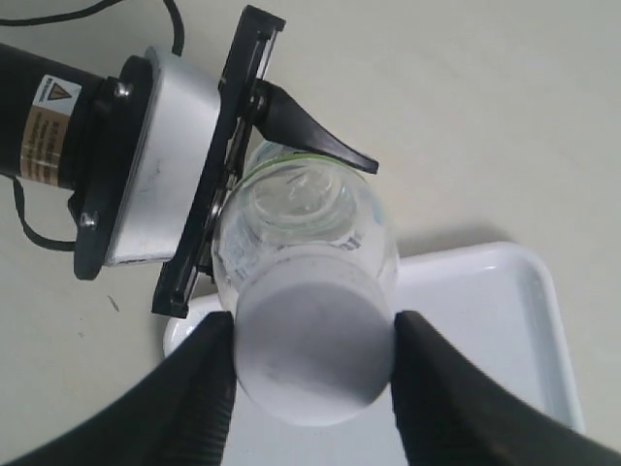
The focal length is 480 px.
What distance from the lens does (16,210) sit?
0.363 meters

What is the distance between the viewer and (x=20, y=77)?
0.642ft

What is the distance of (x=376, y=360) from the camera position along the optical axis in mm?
105

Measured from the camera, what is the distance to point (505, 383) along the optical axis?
12.65 inches

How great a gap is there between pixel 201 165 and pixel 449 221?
216 mm

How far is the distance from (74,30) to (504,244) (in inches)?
13.84

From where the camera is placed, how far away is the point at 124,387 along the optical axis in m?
0.347

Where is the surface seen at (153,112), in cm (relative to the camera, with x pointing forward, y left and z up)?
(15.0, 4.8, 3.2)

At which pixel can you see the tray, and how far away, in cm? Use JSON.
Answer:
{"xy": [485, 320], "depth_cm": 32.4}

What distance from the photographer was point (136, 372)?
13.69 inches

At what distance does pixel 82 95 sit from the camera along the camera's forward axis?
0.657 ft

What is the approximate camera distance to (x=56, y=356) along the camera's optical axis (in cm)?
35.4

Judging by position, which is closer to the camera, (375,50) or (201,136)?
(201,136)

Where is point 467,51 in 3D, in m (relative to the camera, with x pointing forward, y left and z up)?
(0.338, -0.111, 0.115)

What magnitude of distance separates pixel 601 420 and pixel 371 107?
259mm

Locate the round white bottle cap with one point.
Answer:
[312,354]

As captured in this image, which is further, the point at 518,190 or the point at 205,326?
the point at 518,190

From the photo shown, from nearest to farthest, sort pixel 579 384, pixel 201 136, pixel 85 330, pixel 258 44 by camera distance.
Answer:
1. pixel 201 136
2. pixel 258 44
3. pixel 579 384
4. pixel 85 330

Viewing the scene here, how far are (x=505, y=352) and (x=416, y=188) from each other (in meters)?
0.124
